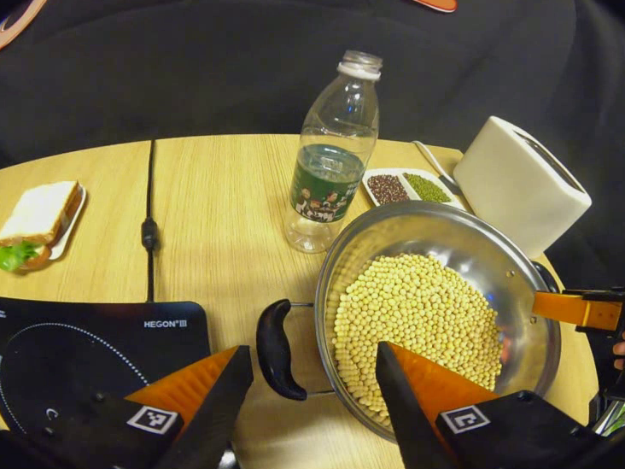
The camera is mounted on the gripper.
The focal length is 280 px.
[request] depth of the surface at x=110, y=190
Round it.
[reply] The camera is 29 cm from the surface at x=110, y=190.
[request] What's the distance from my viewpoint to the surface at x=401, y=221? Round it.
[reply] Somewhere near 26 cm.
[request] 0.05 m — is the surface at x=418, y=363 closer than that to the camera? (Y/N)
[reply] N
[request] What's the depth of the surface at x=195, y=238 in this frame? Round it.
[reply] Close to 27 cm.
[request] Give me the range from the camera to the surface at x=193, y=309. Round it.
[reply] I'd say 19 cm.
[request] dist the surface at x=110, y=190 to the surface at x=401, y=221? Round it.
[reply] I get 36 cm.
